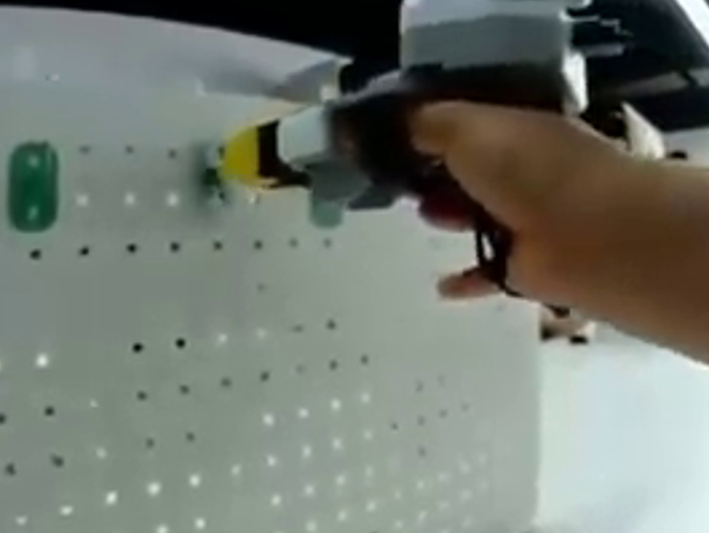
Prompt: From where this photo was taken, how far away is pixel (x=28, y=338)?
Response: Roughly 24.3 centimetres from the viewpoint.

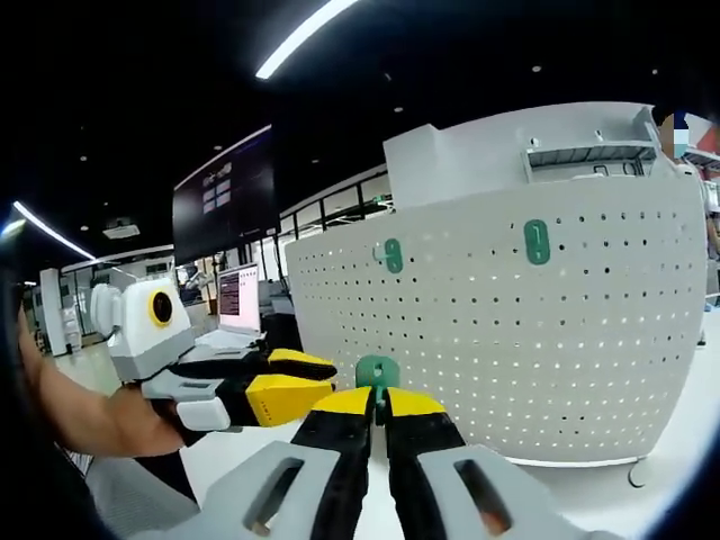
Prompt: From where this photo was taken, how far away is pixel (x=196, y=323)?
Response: Roughly 312.1 centimetres from the viewpoint.

